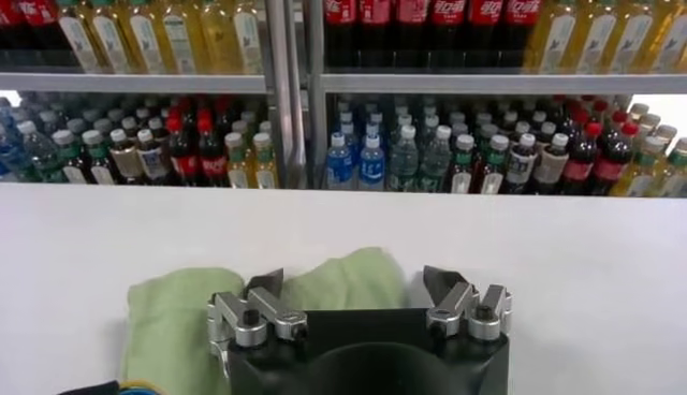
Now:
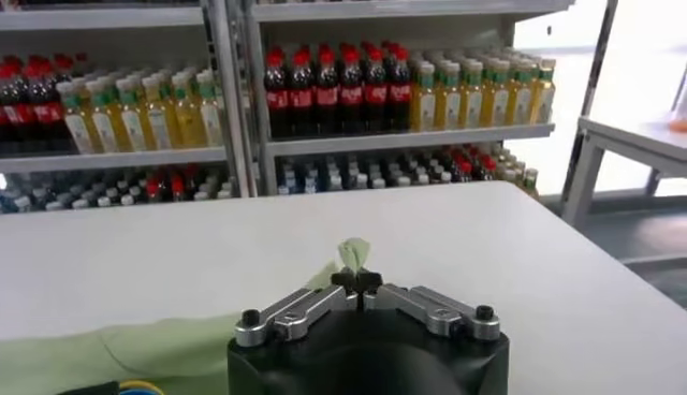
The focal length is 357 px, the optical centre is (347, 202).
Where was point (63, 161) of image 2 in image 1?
[66, 80]
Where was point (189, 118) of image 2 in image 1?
[219, 31]
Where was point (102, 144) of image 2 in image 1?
[109, 60]
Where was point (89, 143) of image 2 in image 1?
[93, 58]
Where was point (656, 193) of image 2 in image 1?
out of view
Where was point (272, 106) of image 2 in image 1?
[331, 21]
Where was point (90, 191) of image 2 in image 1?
[105, 120]
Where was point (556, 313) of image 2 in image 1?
out of view
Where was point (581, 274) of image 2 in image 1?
out of view
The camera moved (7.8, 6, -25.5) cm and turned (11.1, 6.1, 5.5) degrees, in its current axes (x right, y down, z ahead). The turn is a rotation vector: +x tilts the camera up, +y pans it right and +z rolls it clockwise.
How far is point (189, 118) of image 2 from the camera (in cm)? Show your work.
Same point in image 1: (219, 31)
Lens distortion: small
With the camera's turn undone = (219, 31) rotated by (-11.1, -6.1, -5.5) degrees = (172, 118)
Parallax in x = 172 - 189 = -17 px
Pixels from centre = 172 - 347 = -175 px
Depth = (focal length * move right - pixels from centre * move ahead) / parallax = (357 * 7.8 - (-175) * (-25.5)) / (-17) = (2784.6 - 4462.5) / (-17) = -1677.9 / (-17) = 98.7 cm
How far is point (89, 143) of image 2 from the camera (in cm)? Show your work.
Same point in image 1: (93, 58)
Lens distortion: small
With the camera's turn undone = (93, 58) rotated by (-11.1, -6.1, -5.5) degrees = (37, 152)
Parallax in x = 37 - 89 = -52 px
Pixels from centre = 37 - 347 = -310 px
Depth = (focal length * move right - pixels from centre * move ahead) / parallax = (357 * 7.8 - (-310) * (-25.5)) / (-52) = (2784.6 - 7905) / (-52) = -5120.4 / (-52) = 98.5 cm
